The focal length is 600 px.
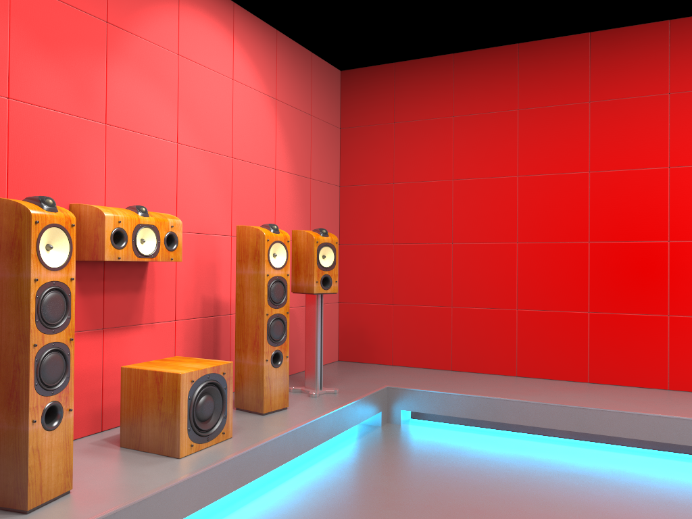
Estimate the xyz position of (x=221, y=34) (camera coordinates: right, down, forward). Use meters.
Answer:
(-0.77, -1.40, 3.73)

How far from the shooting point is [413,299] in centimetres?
485

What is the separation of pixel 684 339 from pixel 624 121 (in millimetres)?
1536

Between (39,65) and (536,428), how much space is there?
3.42 metres

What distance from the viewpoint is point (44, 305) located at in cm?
201

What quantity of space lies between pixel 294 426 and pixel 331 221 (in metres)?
2.30

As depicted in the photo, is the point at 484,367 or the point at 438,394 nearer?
the point at 438,394

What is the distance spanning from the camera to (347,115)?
5138 millimetres

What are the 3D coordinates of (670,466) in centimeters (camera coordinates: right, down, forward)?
(175, 112, 323)

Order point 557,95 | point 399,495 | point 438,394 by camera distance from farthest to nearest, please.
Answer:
point 557,95
point 438,394
point 399,495

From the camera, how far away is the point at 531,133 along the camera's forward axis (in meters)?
4.45

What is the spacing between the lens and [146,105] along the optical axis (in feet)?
10.4

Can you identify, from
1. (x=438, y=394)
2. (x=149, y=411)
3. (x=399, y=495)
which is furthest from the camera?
(x=438, y=394)

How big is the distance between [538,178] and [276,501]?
2.97 m

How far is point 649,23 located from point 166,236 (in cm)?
351

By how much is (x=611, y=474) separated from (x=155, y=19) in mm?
3398

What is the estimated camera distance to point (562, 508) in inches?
105

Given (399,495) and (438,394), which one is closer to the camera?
(399,495)

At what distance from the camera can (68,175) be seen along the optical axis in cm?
274

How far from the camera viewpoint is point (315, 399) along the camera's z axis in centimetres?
367

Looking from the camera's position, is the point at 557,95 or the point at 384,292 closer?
the point at 557,95

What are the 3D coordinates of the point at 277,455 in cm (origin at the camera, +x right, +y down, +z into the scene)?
(-33, 93, 286)

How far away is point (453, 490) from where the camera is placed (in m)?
2.86
